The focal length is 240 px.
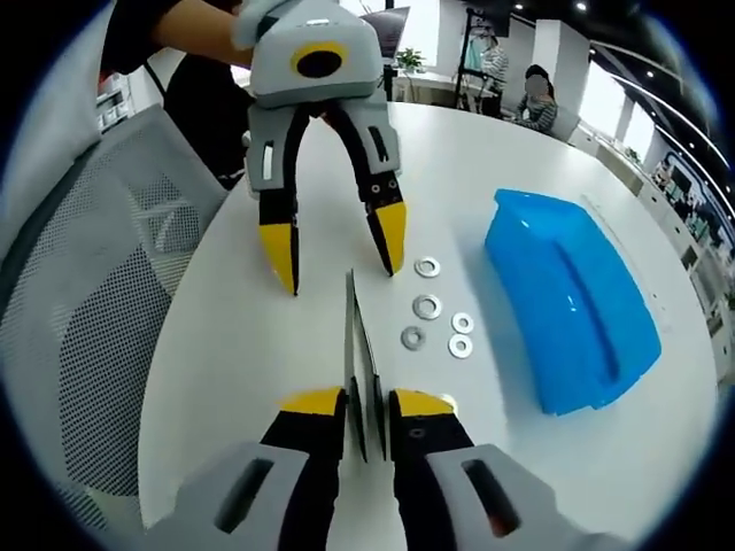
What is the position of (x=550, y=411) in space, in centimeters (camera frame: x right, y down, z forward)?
(11.3, 8.2, 10.2)

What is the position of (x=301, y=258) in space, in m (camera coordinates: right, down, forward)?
(-0.053, -0.017, 0.183)

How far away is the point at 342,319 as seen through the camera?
152 millimetres

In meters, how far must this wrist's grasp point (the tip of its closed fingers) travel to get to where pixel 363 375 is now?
0.011

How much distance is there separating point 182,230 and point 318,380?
0.231 m

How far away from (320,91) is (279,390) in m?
0.178

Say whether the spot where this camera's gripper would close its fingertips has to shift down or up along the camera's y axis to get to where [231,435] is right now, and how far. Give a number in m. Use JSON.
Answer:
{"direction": "down", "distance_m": 0.027}

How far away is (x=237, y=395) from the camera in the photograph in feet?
0.382

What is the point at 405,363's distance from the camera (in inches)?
5.31

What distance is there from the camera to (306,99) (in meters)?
0.117

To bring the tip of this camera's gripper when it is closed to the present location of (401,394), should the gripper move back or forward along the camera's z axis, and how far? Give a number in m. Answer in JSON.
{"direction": "back", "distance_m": 0.025}

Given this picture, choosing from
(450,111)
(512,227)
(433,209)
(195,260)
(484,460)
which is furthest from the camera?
(450,111)

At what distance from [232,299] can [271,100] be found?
5.48 inches

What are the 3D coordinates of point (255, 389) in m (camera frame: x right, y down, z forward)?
(-0.066, 0.064, 0.120)

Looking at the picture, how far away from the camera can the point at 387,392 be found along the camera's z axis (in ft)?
0.408

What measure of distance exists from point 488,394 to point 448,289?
0.079 meters

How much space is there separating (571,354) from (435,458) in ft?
0.331

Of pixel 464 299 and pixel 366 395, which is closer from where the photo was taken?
pixel 366 395

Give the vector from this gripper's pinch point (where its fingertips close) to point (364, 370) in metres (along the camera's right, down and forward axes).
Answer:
(-0.007, -0.010, 0.007)

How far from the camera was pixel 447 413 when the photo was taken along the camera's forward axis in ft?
0.260

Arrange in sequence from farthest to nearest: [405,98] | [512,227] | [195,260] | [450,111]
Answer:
1. [405,98]
2. [450,111]
3. [195,260]
4. [512,227]

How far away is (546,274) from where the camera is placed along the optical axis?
11.9 cm

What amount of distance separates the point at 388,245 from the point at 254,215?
5.87 inches

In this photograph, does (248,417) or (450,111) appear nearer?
(248,417)

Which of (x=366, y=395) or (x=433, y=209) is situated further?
(x=433, y=209)

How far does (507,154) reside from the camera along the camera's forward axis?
0.357 m

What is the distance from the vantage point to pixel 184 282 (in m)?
0.165
